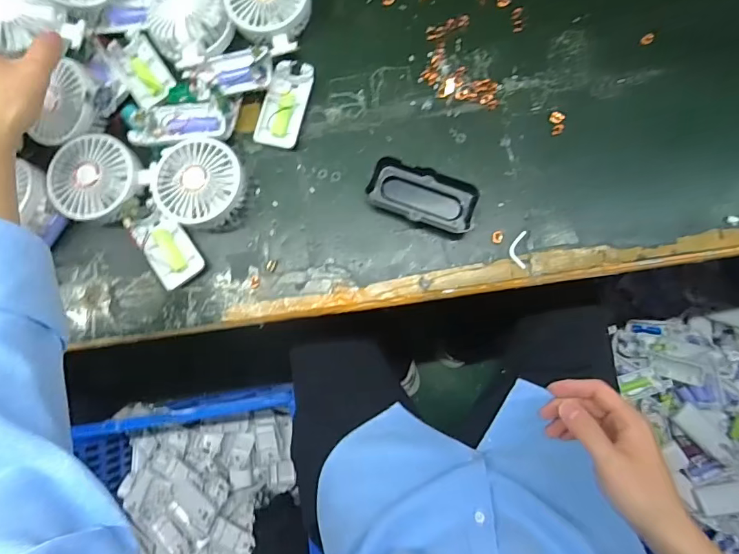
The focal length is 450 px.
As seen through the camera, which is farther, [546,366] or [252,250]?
[546,366]

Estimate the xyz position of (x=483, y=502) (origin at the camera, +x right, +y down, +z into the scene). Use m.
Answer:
(0.117, 0.232, 0.479)

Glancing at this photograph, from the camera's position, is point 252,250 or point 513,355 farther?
point 513,355

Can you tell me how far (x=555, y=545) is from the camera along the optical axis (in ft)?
1.462

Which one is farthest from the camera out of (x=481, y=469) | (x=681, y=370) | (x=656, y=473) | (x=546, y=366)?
(x=681, y=370)

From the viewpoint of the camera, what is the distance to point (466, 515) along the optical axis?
475 mm

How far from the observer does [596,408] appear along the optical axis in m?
0.405

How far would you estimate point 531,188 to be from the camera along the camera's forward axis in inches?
17.76

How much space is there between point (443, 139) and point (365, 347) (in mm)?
306

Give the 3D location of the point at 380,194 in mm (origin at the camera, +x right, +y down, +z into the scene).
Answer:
(10, -84, 448)

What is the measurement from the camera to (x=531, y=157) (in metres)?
0.451

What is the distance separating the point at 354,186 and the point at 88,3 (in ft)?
1.107

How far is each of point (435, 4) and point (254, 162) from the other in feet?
0.858

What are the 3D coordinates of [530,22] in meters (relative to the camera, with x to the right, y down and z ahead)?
(0.171, -0.273, 0.471)

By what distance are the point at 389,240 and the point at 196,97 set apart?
247 millimetres

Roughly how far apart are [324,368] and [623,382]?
53.0 centimetres

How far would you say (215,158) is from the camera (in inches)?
16.76

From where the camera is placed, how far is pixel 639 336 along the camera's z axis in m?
0.839

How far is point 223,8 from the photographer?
0.452 metres

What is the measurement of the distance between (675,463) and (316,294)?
27.44 inches

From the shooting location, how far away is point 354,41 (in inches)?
18.74

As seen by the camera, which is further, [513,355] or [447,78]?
[513,355]

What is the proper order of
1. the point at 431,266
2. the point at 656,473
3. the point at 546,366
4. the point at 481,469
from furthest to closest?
1. the point at 546,366
2. the point at 481,469
3. the point at 431,266
4. the point at 656,473
